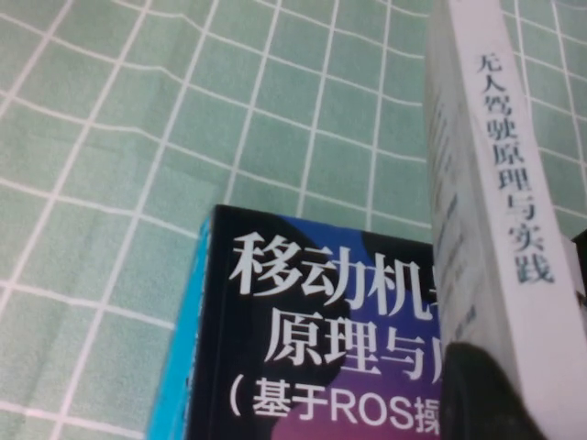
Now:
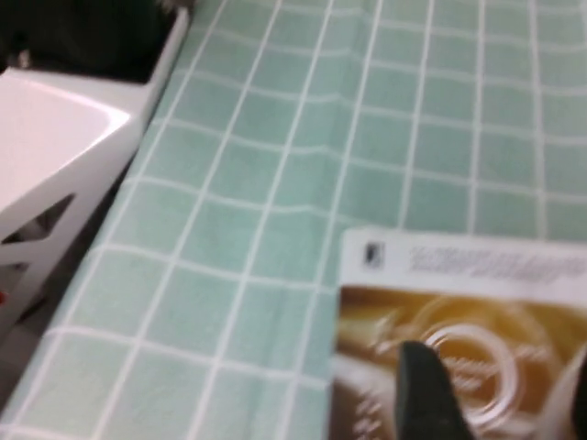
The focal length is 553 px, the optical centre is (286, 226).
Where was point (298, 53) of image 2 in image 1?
out of view
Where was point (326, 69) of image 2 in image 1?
out of view
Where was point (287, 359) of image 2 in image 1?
[98, 297]
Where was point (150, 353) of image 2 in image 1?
out of view
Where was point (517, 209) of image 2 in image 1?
[355, 166]
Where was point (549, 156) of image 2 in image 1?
[392, 118]
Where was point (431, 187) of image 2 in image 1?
[277, 133]
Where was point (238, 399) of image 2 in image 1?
[34, 336]
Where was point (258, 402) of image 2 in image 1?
[58, 341]
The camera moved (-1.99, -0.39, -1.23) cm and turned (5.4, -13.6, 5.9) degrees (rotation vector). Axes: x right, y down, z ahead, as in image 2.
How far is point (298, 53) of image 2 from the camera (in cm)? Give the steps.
Match in image 1: out of view, so can't triangulate
Estimated depth ≈ 41.7 cm
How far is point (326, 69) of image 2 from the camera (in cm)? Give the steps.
Match in image 1: out of view, so can't triangulate
Estimated depth ≈ 40.7 cm
